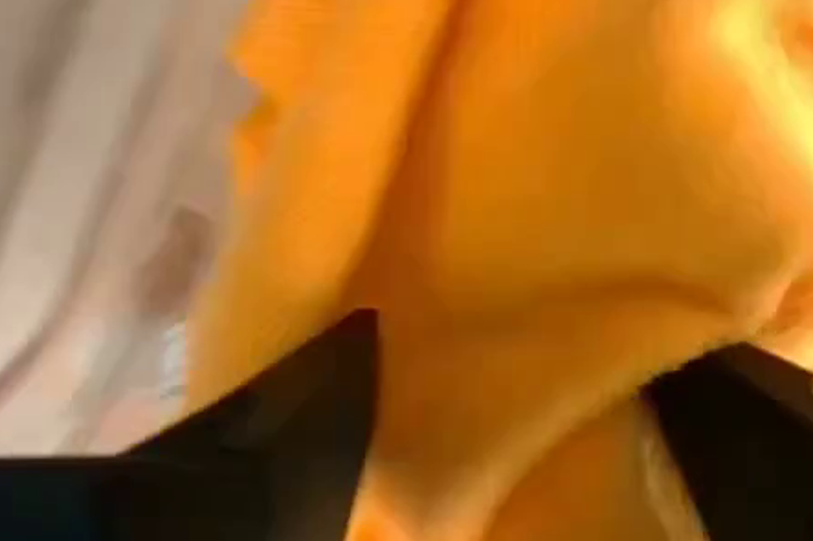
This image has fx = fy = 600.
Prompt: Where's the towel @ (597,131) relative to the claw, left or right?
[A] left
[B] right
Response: [B] right

